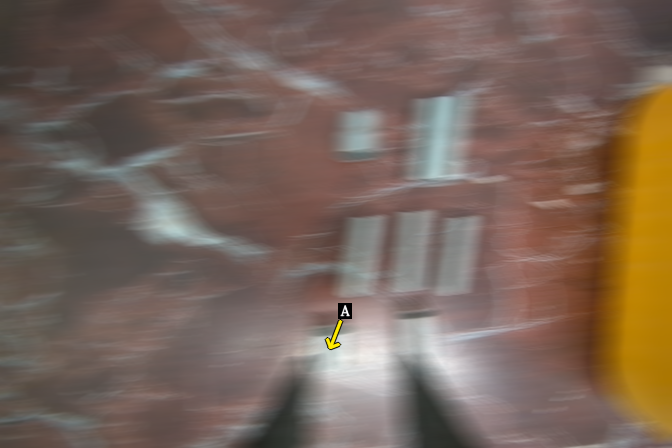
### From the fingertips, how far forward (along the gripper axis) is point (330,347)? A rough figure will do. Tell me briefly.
Looking down the gripper's axis, the fingertips are behind point (330,347) by 4 cm.

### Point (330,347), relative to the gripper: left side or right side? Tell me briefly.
To line up with point (330,347), the gripper must shift left.

